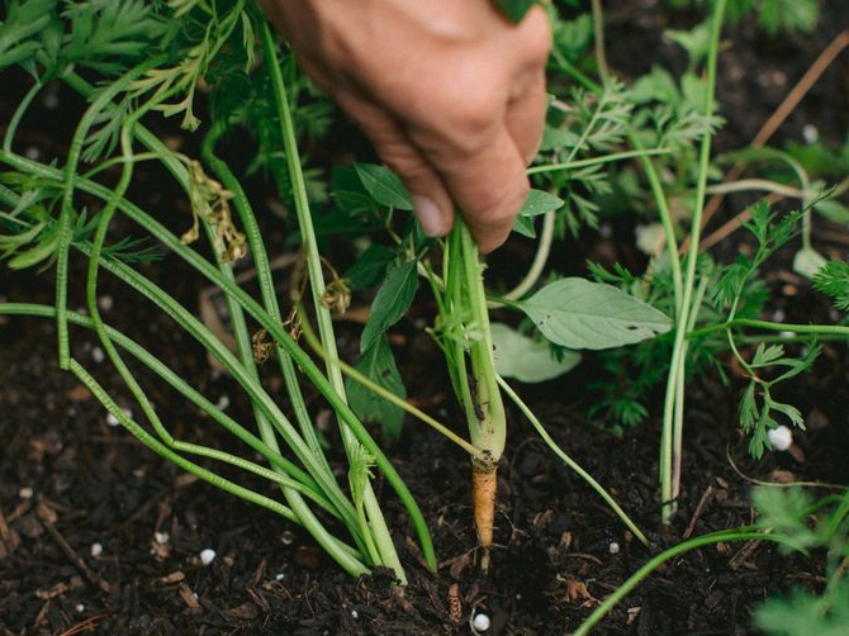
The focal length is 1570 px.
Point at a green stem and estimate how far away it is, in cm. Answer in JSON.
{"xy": [691, 252], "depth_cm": 51.6}
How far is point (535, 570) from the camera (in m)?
0.515
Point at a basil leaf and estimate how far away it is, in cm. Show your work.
Location: (592, 314)
Edge pixels: (518, 305), (672, 324)
Size in pixels = sqrt((672 - 518)^2 + (324 - 305)^2) = 155 px
Physical size: about 4.8 cm
Depth = focal length * physical size / size in pixels = 1570 * 4.8 / 155 = 48.6 cm
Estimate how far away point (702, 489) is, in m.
0.526
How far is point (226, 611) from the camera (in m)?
0.517
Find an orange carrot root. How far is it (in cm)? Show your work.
Location: (484, 506)
Edge pixels: (483, 463), (484, 572)
Size in pixels = sqrt((484 - 483)^2 + (572 - 463)^2) = 109 px
Physical size: about 3.5 cm
Depth = focal length * physical size / size in pixels = 1570 * 3.5 / 109 = 50.4 cm
